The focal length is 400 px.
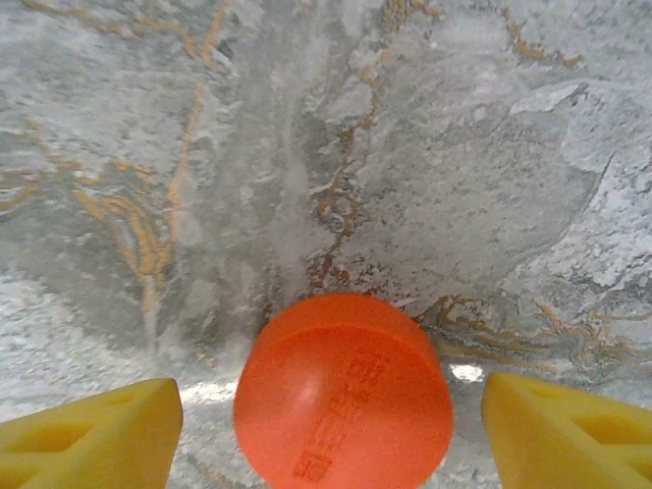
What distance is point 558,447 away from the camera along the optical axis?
2.56 inches

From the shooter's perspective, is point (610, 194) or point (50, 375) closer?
point (610, 194)

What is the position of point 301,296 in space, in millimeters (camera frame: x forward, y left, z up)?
(103, 7, -13)

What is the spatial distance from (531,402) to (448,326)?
0.100 ft

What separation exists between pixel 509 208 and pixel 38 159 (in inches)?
4.53

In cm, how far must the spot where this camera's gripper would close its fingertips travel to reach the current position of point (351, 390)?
0.7

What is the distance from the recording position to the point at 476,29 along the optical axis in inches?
3.34

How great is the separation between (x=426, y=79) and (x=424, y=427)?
78mm

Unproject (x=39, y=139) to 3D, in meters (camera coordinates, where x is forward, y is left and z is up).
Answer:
(0.095, 0.070, 0.026)

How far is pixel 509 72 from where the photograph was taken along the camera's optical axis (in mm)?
87

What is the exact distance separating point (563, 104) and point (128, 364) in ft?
0.420

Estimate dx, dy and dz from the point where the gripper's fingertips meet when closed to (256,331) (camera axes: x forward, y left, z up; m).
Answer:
(0.012, 0.020, 0.012)

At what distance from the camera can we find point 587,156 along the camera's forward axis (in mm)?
90

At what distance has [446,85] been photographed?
0.289ft

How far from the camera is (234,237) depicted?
99mm

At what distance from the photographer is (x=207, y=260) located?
10.1cm

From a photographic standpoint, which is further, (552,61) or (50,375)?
(50,375)

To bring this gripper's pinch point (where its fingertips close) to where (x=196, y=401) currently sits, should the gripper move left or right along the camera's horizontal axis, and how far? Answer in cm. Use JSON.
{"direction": "left", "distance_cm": 3.8}

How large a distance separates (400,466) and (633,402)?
6.7 centimetres

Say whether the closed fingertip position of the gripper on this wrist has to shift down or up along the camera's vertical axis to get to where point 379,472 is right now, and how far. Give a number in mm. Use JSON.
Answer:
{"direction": "down", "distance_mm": 18}

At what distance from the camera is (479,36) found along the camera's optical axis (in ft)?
0.280

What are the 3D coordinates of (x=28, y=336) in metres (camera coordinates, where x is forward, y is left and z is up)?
(0.110, 0.083, -0.026)

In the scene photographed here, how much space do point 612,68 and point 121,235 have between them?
121 mm

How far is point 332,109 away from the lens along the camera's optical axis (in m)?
0.091
